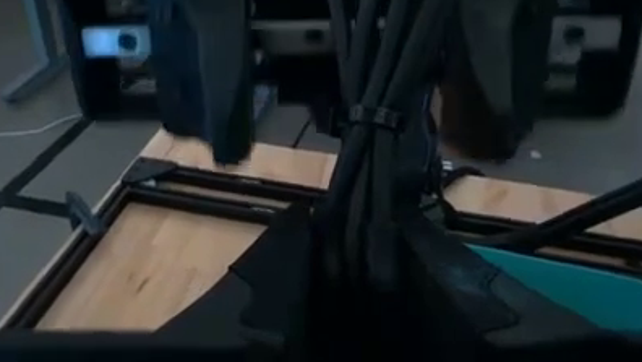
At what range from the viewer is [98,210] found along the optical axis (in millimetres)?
690

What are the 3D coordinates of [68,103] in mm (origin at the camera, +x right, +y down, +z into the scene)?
(-1308, -403, 2655)

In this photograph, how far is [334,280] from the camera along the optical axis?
0.10 meters

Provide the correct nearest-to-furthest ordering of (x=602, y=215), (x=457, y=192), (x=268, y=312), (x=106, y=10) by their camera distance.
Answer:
(x=268, y=312) < (x=106, y=10) < (x=602, y=215) < (x=457, y=192)

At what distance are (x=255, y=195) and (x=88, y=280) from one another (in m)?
0.24

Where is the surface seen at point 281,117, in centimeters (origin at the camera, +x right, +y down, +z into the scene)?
(-20.9, -33.3, 273.0)

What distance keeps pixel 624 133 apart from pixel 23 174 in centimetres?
287.7

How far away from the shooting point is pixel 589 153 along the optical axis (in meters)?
2.56

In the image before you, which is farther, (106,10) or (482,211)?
(482,211)

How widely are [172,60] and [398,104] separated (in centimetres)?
8.4

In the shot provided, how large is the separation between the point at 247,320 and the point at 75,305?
1.966ft

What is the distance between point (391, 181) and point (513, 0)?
7.5cm

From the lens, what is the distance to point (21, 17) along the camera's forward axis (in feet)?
11.59

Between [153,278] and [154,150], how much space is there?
0.862 feet

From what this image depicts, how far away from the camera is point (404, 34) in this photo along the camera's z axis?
0.329ft

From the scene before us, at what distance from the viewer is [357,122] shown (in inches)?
3.84

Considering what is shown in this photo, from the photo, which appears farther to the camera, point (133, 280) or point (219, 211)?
point (219, 211)

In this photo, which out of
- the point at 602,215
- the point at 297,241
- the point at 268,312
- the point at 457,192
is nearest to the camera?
the point at 268,312

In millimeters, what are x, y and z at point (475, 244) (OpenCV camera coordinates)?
(194, 79, 673)

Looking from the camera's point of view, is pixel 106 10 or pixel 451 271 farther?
pixel 106 10

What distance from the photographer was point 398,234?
0.303ft

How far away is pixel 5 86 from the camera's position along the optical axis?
107.19 inches

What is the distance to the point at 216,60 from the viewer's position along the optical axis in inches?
4.66
